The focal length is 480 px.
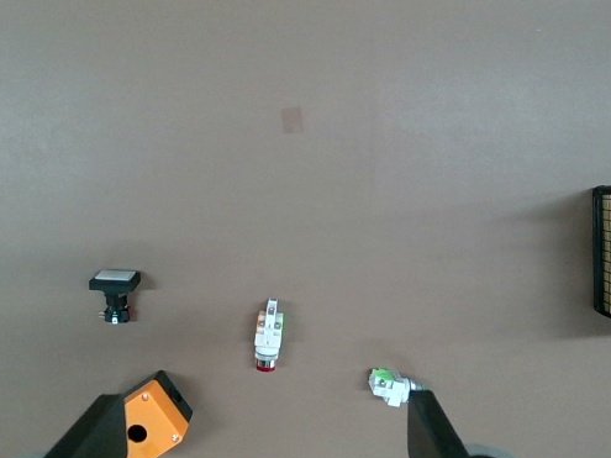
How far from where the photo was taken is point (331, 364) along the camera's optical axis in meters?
0.600

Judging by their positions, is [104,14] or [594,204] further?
[594,204]

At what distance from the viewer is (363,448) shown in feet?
2.011

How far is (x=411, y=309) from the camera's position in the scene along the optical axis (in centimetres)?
59.6

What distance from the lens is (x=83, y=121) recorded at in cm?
55.8

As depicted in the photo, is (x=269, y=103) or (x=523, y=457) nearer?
(x=269, y=103)

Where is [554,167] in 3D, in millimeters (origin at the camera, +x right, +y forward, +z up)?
(304, 583, 75)

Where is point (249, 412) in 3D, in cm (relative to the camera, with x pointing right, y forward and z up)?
(-7.0, 60.3, -23.2)

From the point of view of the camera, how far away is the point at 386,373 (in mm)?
588

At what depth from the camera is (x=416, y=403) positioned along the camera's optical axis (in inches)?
5.58

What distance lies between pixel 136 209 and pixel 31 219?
0.418ft

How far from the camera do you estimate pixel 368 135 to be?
571 mm

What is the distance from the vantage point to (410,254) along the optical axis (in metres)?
0.588

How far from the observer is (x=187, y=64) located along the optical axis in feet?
1.821

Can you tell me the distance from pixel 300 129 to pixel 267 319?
0.227m

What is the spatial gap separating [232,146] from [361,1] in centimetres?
22.6

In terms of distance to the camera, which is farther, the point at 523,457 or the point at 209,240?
the point at 523,457

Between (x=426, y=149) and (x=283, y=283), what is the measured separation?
9.32 inches

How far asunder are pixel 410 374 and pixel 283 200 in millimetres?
271

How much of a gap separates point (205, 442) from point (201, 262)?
232 millimetres

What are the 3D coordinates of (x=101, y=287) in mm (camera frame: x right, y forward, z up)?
(-235, 547, -67)
